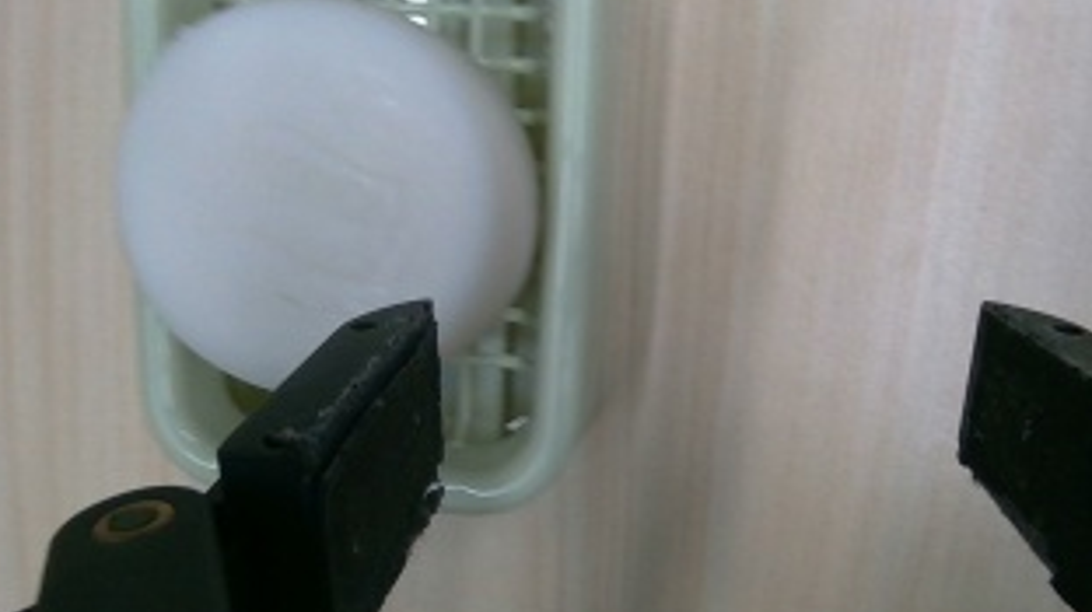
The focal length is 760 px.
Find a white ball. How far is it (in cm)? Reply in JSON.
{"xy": [330, 197], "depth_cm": 11.6}
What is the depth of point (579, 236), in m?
0.136
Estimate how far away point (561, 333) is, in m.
0.138
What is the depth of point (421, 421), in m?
0.087
